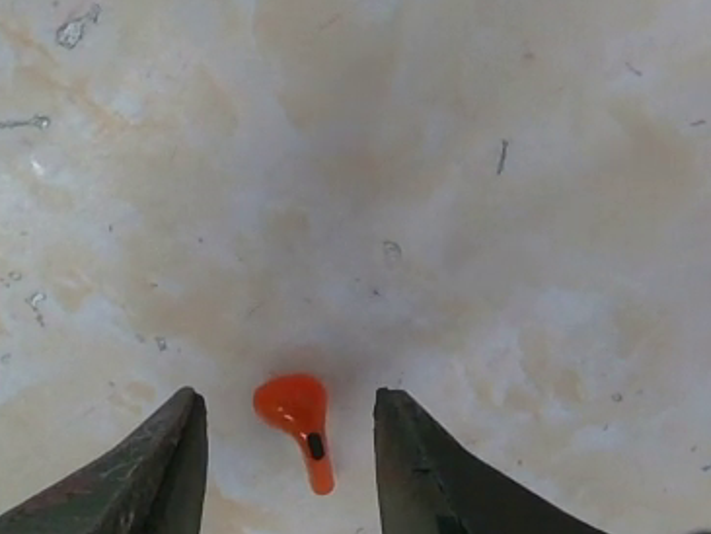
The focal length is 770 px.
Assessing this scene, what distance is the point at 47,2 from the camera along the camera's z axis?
0.15 m

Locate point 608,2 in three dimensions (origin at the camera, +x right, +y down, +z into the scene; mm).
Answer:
(52, -54, 162)

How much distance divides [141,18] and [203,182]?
0.112 ft

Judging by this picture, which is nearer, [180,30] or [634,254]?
[180,30]

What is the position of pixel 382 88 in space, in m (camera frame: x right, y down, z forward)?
(0.005, -0.037, 0.160)

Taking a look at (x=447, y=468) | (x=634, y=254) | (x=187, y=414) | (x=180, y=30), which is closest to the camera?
(x=447, y=468)

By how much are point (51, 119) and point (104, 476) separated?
0.09m

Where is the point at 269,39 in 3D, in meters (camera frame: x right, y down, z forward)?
(-0.017, -0.045, 0.155)

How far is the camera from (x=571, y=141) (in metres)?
0.17

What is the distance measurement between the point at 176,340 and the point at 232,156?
4.3cm

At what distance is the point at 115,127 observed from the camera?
0.508 ft

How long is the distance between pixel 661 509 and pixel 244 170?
0.14 m

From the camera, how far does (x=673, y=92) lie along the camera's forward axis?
0.554ft

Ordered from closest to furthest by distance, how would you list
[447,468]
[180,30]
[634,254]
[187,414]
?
[447,468] < [187,414] < [180,30] < [634,254]

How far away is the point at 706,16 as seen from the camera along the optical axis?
0.542ft

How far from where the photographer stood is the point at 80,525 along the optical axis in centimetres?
7.9

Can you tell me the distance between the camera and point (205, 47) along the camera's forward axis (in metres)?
0.15

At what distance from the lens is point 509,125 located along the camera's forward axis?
0.17m

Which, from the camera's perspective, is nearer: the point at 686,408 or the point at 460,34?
the point at 460,34

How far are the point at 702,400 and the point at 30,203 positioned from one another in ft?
0.54

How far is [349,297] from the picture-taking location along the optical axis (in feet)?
0.56

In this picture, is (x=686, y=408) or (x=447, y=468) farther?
(x=686, y=408)

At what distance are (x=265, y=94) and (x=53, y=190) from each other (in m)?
0.05
